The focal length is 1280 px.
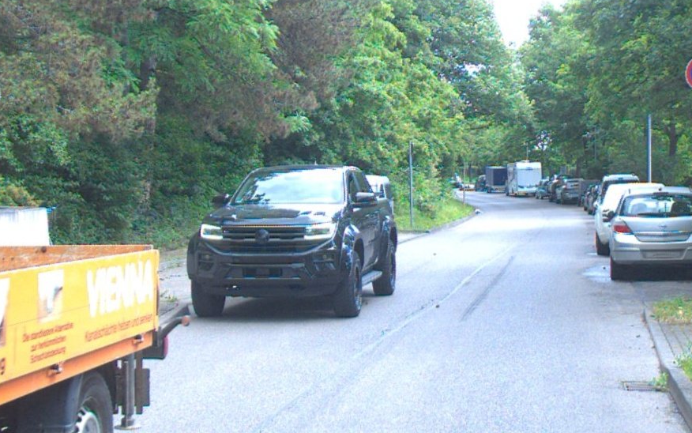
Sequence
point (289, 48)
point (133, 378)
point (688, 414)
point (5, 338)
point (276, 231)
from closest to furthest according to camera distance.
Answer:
point (5, 338), point (133, 378), point (688, 414), point (276, 231), point (289, 48)

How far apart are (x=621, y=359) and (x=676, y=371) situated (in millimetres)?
1397

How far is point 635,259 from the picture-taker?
20327mm

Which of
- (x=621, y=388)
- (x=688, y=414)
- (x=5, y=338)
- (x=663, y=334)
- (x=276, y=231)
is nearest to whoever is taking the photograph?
(x=5, y=338)

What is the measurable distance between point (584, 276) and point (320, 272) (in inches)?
309

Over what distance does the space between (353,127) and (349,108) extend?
3.06ft

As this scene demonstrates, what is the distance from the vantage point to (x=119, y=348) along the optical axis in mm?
6169

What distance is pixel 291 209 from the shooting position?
51.7 feet

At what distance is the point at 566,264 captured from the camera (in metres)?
25.1

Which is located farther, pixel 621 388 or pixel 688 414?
pixel 621 388

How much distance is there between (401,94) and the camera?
45.6 metres

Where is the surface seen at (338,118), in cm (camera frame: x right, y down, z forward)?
(-26, -318, 4365)

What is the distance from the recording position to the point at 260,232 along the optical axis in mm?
15274

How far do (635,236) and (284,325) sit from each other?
7.93 m

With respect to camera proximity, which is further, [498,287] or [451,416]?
[498,287]

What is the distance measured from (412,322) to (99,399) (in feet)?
28.4

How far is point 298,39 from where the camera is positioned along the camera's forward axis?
30228 mm

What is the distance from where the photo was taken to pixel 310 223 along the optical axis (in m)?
15.1

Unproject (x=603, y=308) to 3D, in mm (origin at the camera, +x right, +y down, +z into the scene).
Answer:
(3238, 1101, 15926)

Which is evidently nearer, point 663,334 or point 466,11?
point 663,334

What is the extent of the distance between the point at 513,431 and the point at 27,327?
396cm

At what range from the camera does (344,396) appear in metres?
9.59

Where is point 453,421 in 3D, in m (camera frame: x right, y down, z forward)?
(0.71, 1.30, 8.47)
